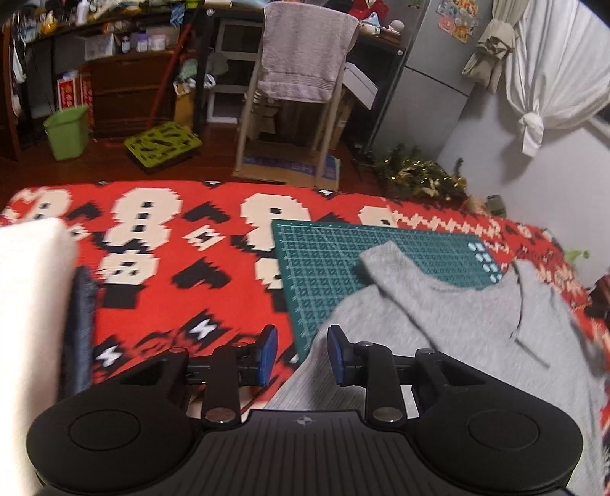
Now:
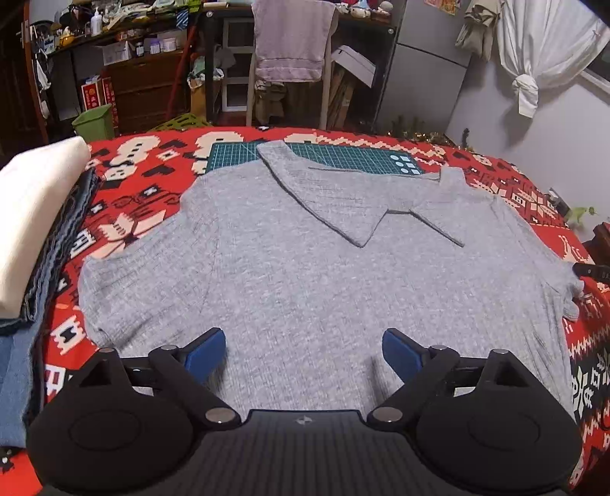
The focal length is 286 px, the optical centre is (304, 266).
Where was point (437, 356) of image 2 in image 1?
on the gripper
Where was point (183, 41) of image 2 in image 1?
[174, 40]
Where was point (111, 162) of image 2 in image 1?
[109, 238]
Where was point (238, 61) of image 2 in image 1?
[231, 68]
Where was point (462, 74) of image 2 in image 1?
[463, 103]
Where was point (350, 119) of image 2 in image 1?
[343, 141]
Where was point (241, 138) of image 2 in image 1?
[306, 213]
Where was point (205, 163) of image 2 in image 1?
[273, 263]
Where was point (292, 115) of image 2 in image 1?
[284, 133]
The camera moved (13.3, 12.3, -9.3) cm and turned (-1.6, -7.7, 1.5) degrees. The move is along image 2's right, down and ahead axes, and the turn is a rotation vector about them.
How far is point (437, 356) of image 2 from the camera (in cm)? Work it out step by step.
Match in image 1: it moves with the camera, so can't triangulate
Depth by eye ≈ 9.2 cm
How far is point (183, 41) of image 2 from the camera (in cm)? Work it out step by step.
Match in image 1: (174, 40)
Lens distortion: too large to triangulate
Depth by eye ≈ 110.1 cm
